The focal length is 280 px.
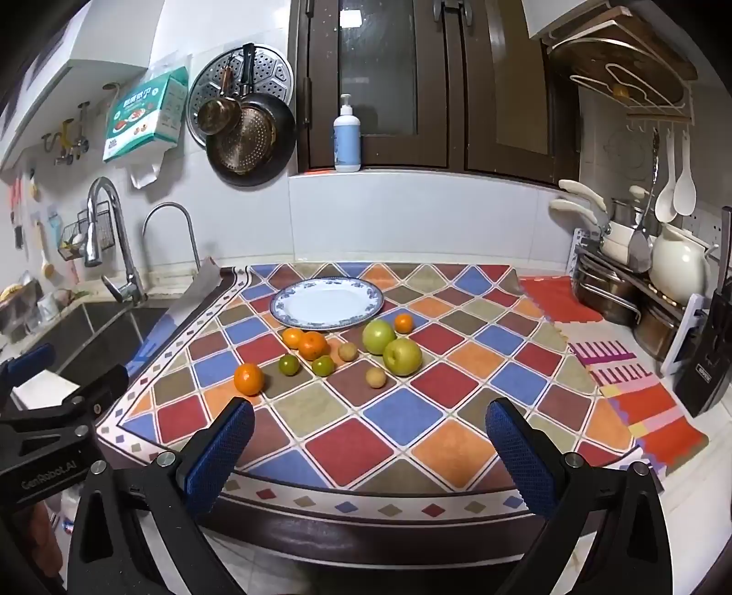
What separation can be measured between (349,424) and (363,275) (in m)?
0.397

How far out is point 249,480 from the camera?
0.728 feet

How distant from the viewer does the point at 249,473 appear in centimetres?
22.9

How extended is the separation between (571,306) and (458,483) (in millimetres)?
515

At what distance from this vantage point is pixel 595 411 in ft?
0.881

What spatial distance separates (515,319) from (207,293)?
0.680 meters

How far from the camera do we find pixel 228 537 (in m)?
0.163

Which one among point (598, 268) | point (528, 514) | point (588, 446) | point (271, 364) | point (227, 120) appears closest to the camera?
point (528, 514)

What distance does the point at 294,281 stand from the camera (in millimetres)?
645

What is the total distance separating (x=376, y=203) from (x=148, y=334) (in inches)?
22.44

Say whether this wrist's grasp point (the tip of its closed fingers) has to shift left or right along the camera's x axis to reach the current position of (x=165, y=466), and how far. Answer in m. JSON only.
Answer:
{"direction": "left", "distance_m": 0.062}

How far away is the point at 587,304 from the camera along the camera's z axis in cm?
51.9

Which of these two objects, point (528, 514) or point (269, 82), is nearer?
point (528, 514)

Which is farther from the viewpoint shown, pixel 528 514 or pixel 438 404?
pixel 438 404

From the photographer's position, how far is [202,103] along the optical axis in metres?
0.450

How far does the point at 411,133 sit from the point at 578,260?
0.520 meters

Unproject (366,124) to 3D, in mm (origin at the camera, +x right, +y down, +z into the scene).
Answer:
(-9, -457, 567)

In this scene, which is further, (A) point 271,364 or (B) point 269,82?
(B) point 269,82

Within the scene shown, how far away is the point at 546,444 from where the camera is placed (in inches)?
2.75

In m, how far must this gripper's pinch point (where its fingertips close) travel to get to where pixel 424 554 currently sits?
0.162

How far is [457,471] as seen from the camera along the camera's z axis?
23.5cm

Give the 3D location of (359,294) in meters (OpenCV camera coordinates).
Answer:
(-0.022, -0.040, 0.573)

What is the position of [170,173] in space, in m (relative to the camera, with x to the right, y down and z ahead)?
(-0.531, -0.375, 0.539)

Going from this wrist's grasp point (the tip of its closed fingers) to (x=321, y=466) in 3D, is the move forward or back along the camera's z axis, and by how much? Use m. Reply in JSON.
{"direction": "forward", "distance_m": 0.116}

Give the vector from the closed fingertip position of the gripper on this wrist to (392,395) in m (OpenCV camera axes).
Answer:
(0.026, 0.063, 0.207)

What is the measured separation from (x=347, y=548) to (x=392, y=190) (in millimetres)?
617

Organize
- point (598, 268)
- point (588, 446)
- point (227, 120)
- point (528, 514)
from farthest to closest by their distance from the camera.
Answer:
point (598, 268) → point (227, 120) → point (588, 446) → point (528, 514)
